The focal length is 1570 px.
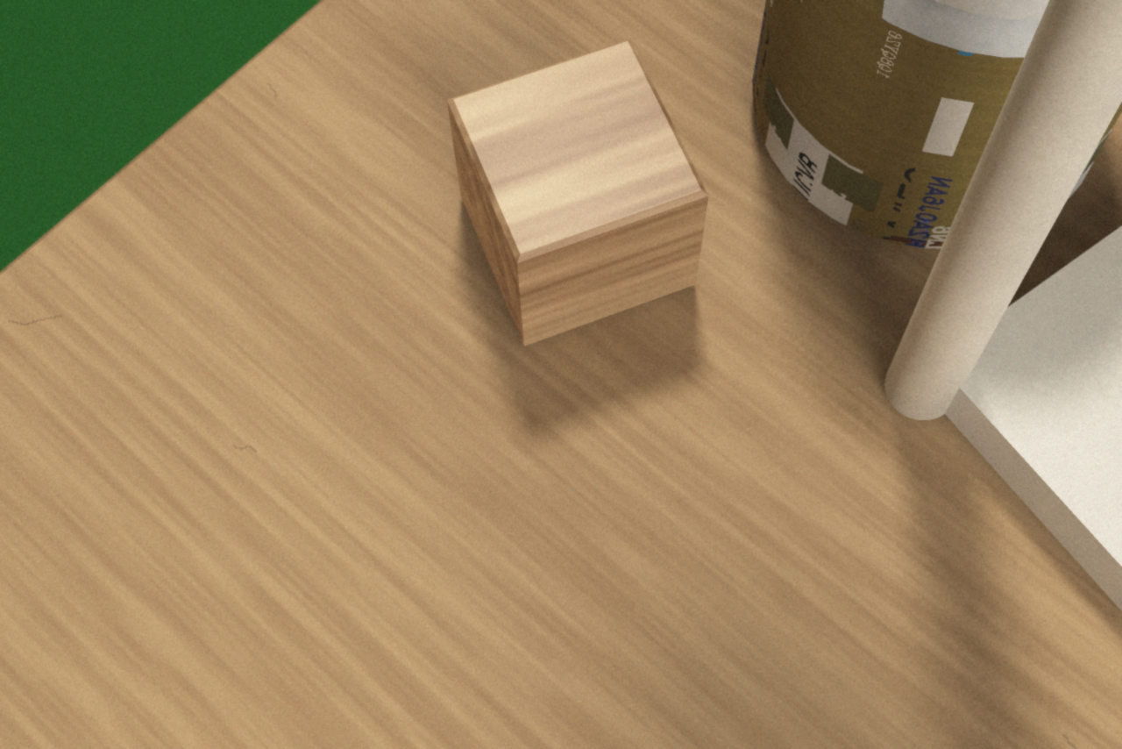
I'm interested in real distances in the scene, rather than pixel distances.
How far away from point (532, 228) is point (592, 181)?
1.6cm

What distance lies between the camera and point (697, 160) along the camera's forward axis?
0.37m

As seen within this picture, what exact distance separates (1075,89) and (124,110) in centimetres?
123.8

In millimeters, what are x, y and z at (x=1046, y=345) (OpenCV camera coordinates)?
(103, -6, 334)

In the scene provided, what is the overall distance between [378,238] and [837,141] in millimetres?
108

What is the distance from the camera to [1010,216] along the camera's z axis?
262 millimetres

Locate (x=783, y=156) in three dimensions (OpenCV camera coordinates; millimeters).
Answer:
(51, -50, 358)

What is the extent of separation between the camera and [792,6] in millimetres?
318

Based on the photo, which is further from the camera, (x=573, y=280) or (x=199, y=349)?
(x=199, y=349)

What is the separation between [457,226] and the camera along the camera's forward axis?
0.36 m

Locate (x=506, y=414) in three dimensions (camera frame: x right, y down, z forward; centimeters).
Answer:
(-1.2, 0.9, 34.6)

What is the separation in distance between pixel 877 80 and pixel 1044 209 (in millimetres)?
59

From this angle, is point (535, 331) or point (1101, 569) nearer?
point (1101, 569)

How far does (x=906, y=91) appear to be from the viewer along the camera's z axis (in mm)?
305

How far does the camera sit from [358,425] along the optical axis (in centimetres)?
34.5

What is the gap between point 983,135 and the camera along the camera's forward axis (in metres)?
0.31

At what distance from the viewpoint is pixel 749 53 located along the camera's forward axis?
0.38m

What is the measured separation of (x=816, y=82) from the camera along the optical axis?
1.062ft

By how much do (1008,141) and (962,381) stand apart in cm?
8.8

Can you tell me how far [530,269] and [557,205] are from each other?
0.56 inches
